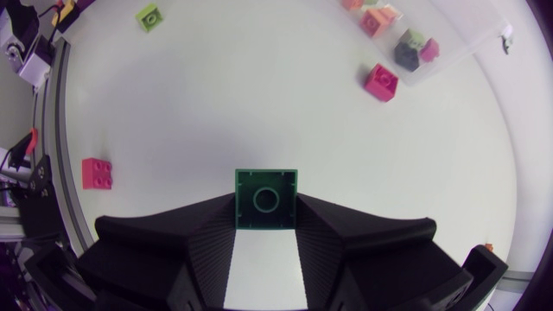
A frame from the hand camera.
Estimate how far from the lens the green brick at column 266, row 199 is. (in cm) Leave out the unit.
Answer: 10
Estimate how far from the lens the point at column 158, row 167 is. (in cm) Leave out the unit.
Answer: 17
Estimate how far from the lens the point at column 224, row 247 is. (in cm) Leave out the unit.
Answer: 7
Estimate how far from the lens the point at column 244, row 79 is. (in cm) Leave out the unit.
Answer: 19
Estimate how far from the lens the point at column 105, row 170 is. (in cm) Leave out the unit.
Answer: 15
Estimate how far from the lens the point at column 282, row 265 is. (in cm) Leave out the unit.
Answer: 15
